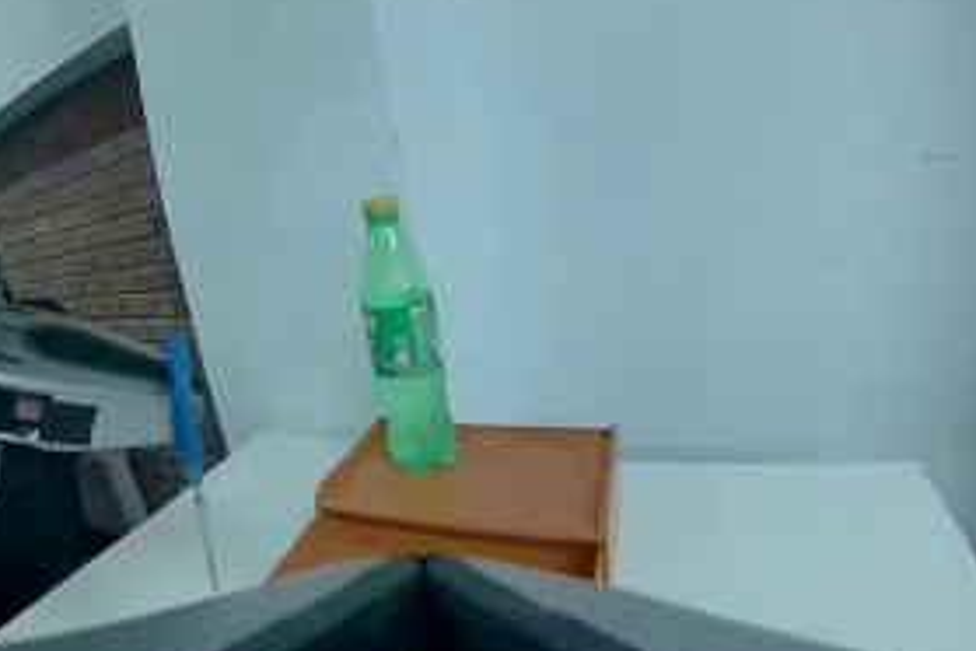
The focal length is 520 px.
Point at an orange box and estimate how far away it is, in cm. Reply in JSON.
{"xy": [522, 495], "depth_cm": 39.7}
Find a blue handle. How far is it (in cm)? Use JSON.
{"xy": [183, 421], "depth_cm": 22.7}
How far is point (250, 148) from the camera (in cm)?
61.3
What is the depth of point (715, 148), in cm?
56.5
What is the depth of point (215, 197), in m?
0.66
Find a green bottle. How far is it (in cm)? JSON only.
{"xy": [400, 295], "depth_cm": 41.0}
